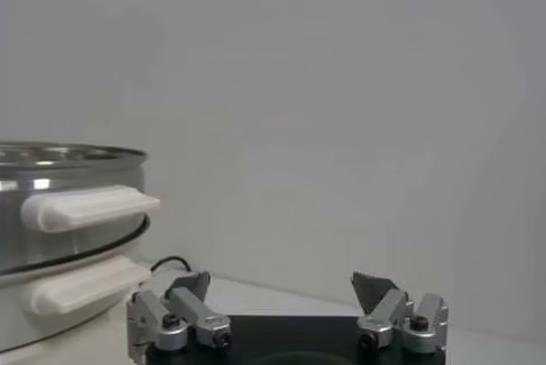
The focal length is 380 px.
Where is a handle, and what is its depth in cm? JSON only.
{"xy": [66, 211], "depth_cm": 23.8}
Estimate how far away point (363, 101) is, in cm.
51.5
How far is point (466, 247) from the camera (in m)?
0.490
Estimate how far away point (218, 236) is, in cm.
63.6
